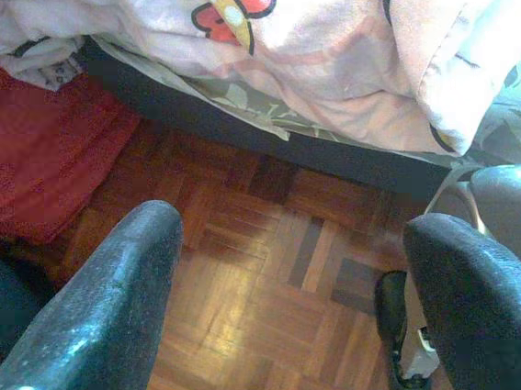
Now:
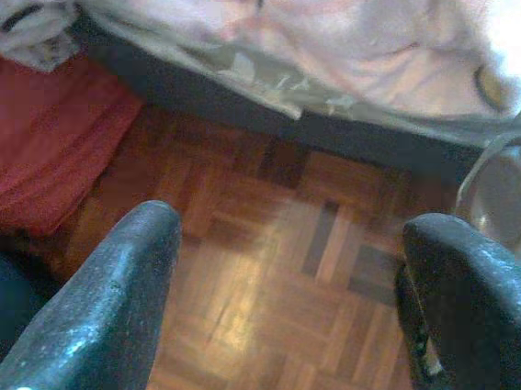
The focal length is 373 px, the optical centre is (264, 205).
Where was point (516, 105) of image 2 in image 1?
[461, 148]
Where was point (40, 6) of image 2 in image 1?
[51, 36]
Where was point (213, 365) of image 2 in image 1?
[203, 370]
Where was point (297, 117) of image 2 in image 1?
[285, 139]
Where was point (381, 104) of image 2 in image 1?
[355, 138]
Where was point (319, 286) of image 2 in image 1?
[304, 296]
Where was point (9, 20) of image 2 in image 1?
[22, 47]
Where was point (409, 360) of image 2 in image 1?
[386, 366]
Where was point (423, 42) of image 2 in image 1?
[388, 90]
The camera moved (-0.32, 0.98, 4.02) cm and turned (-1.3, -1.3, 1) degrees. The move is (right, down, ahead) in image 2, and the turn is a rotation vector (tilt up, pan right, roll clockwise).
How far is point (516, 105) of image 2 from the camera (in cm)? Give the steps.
Same point in image 1: (461, 148)
Lens distortion: small
Without the rotation = (461, 148) rotated by (1.3, 1.3, -1) degrees = (472, 135)
Parallax in x = 472 − 516 = -44 px
Pixels from centre = 472 − 264 = 208 px
Depth = (focal length × move right − pixels from centre × move ahead) ÷ parallax = (373 × (-0.32) − 208 × 4.02) ÷ (-44) = (-119.36 − 836.16) ÷ (-44) = -955.52 ÷ (-44) = 21.7 cm
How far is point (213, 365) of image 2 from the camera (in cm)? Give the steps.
Same point in image 1: (203, 370)
Lens distortion: small
Without the rotation = (203, 370) rotated by (1.3, 1.3, -1) degrees = (215, 360)
Parallax in y = 360 − 365 = -5 px, too small to triangulate
Depth by eye ≈ 60.5 cm
